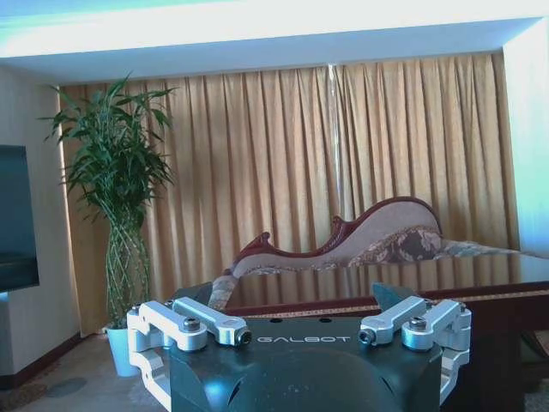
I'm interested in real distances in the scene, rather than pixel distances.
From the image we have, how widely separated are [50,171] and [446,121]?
3635 millimetres

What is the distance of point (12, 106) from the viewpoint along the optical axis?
2518 mm

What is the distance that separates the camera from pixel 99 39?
7.592 ft

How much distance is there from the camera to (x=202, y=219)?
3.152 m

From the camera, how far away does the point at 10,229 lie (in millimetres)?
2168

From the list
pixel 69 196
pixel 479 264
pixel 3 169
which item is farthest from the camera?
pixel 69 196

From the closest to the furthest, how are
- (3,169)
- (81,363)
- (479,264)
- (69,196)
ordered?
1. (479,264)
2. (3,169)
3. (81,363)
4. (69,196)

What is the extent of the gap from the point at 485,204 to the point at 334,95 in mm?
1784

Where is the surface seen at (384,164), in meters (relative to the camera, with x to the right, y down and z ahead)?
(1.025, -0.437, 3.197)

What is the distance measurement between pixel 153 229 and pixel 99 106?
1150 mm

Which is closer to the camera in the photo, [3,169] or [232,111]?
[3,169]

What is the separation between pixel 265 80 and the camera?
3.148 m

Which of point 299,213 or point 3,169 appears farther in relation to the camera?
point 299,213

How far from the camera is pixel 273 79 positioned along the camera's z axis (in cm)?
314.8

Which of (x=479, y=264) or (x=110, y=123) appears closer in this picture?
(x=479, y=264)

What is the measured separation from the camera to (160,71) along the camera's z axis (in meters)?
2.839

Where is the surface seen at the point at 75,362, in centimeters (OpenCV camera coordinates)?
(-158.5, 119.7, 263.8)

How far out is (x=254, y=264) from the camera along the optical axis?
247.4cm

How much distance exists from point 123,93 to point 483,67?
340.1 cm

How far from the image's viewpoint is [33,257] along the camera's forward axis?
7.361ft

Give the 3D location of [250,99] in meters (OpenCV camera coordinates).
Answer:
(-0.245, -1.038, 3.148)

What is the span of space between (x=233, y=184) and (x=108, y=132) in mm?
1154

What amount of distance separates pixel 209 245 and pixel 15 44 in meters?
2.066
